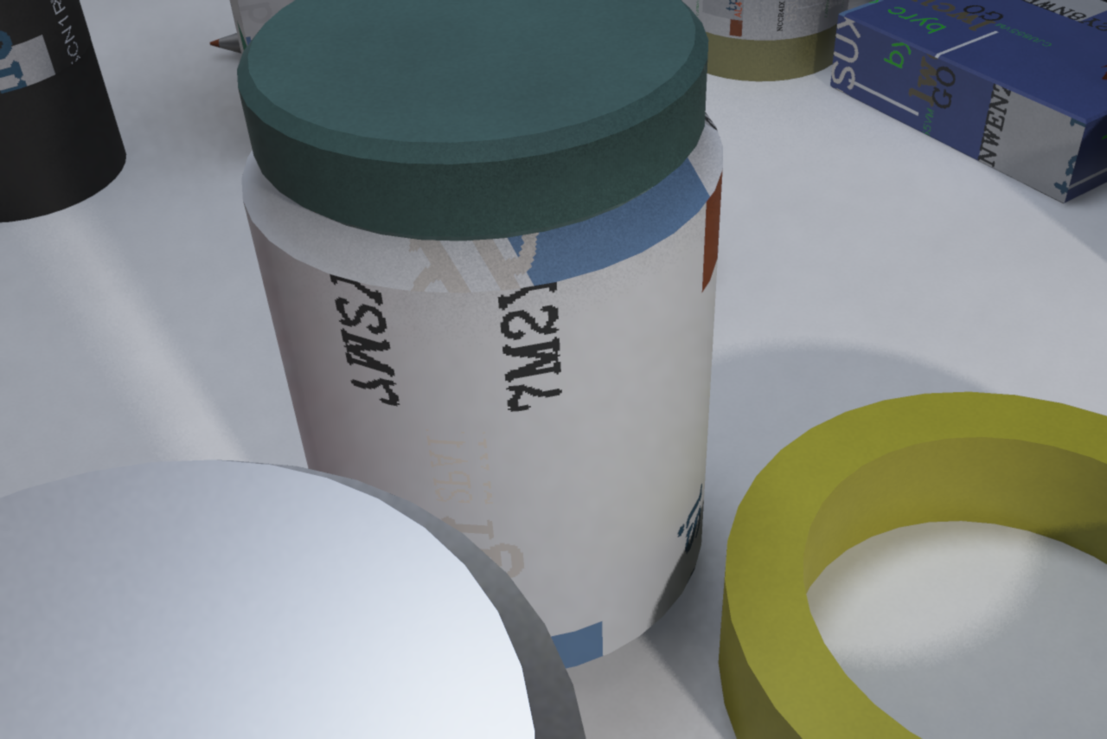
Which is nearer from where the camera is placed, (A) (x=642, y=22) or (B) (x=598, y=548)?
(A) (x=642, y=22)

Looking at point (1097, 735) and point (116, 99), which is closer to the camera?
point (1097, 735)

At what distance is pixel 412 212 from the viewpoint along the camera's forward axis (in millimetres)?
156

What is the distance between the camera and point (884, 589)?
0.234 m

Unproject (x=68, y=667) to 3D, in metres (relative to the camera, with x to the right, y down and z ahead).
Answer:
(-0.038, 0.023, 0.092)

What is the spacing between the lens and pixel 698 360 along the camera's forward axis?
0.635 ft

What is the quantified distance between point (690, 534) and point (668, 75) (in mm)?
93

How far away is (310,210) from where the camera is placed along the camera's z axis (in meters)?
0.165

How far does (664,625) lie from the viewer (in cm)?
22.9

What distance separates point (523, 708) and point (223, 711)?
0.023 m

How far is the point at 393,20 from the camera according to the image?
181mm

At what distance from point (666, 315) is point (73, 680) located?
0.348 feet

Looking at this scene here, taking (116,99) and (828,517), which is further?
(116,99)

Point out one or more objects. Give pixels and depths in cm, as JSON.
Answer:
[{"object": "jar", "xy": [501, 278], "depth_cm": 16.0}]

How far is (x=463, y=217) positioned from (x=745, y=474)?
0.411ft

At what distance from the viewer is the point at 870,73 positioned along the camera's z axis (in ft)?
1.249

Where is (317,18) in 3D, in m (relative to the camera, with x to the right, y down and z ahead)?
(-0.036, -0.054, 0.183)

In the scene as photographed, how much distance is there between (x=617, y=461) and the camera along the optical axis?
0.187 meters
